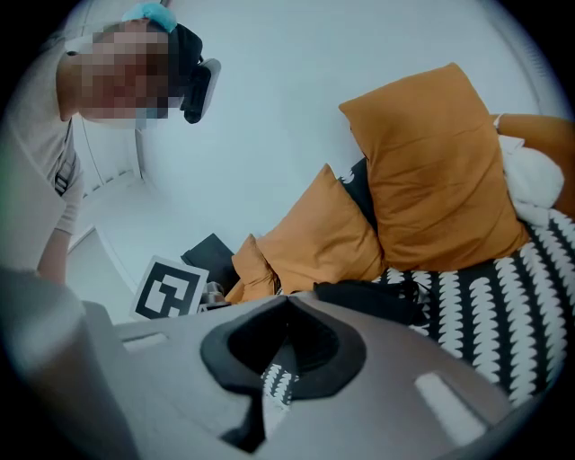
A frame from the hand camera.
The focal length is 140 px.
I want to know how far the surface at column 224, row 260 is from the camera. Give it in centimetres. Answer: 123.5 cm, roughly.
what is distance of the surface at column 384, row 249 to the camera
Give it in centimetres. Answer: Close to 34.3 cm.
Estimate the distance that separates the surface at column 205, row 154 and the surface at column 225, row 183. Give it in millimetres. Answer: Just about 252 mm.
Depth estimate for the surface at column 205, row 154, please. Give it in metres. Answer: The depth is 0.731 m.
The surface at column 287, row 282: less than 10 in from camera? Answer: No.
